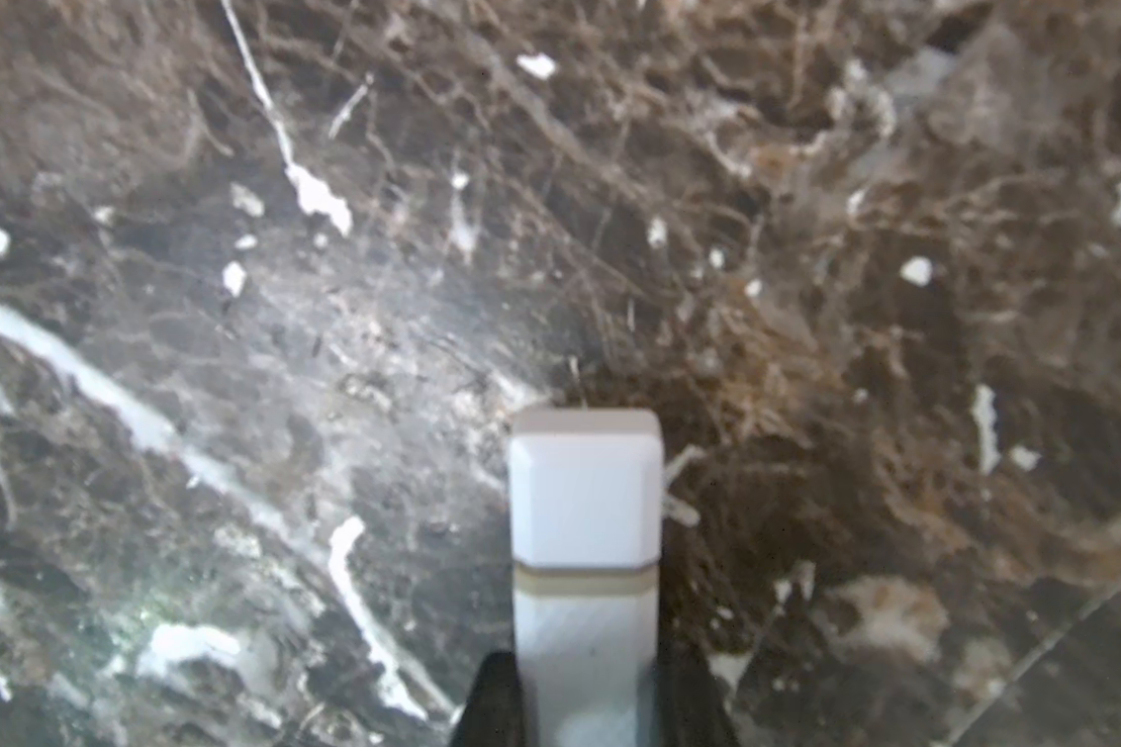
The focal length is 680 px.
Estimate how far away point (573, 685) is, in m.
0.087
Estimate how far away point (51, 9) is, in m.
0.091
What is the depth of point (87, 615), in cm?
11.1
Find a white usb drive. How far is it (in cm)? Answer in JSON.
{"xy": [583, 533], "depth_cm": 8.2}
